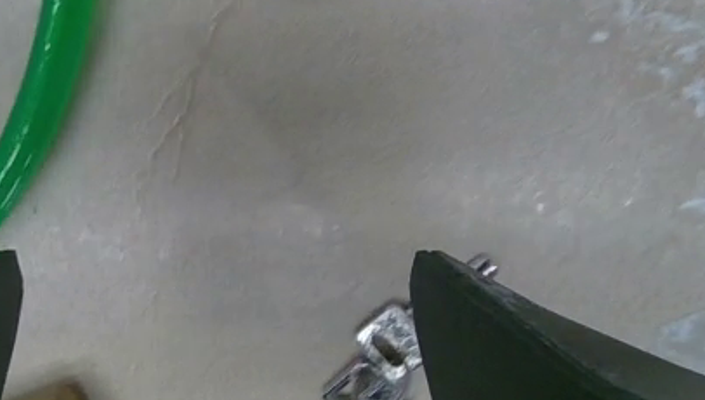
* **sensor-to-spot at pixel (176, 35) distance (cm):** 17.7
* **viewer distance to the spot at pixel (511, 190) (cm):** 19.8
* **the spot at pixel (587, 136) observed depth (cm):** 19.5
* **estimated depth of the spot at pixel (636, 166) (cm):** 19.8
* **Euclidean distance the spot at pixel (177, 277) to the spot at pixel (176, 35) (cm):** 6.5
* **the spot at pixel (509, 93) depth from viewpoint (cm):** 18.9
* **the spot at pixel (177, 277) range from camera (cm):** 20.0
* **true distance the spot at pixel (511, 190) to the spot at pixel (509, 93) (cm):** 2.5
